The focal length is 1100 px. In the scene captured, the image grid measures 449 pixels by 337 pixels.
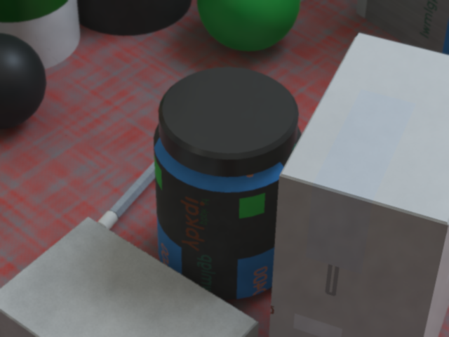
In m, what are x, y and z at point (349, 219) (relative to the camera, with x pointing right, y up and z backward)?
(0.047, -0.019, -0.414)

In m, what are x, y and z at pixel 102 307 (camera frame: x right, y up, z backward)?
(-0.059, -0.067, -0.530)

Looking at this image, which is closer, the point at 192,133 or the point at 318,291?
the point at 318,291

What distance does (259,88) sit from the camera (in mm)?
529

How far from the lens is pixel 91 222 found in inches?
22.46

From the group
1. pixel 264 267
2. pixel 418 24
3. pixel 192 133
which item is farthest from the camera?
pixel 418 24

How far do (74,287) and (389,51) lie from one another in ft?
0.635

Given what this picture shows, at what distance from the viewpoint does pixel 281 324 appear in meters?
0.473

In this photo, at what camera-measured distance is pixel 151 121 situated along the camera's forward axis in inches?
26.29

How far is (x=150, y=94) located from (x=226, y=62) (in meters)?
0.058

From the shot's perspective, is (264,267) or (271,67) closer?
(264,267)

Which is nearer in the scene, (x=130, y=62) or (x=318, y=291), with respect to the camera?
(x=318, y=291)

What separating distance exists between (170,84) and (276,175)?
19.8 cm

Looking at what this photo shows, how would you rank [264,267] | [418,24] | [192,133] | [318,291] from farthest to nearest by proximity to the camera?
[418,24] > [264,267] > [192,133] > [318,291]

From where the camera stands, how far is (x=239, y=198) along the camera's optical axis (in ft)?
1.671

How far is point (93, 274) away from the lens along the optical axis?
545 millimetres

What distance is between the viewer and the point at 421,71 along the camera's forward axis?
0.460m

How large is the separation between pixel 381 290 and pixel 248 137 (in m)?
0.107

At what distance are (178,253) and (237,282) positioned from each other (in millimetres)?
33

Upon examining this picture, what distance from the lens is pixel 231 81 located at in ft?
1.750

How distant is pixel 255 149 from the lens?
49.8 cm

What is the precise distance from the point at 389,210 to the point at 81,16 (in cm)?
38.2

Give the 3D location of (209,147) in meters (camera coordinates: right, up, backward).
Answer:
(-0.007, 0.009, -0.498)
